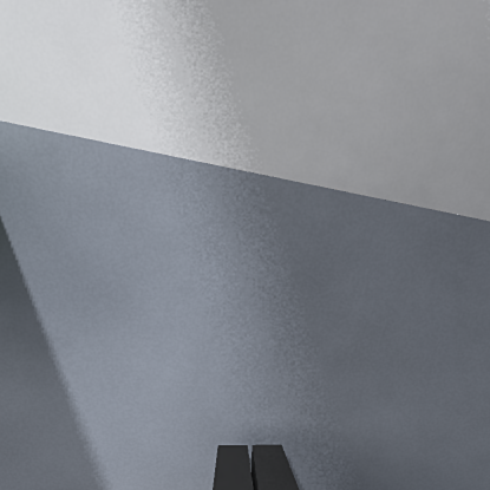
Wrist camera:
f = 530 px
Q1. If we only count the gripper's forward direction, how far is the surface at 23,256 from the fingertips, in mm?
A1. 11 mm.

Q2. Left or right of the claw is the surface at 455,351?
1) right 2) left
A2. 1)

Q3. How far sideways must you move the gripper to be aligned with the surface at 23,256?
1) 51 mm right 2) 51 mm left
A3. 2)

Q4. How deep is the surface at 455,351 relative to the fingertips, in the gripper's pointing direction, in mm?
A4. 11 mm.

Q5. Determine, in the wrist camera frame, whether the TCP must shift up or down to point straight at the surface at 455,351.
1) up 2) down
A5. 1)

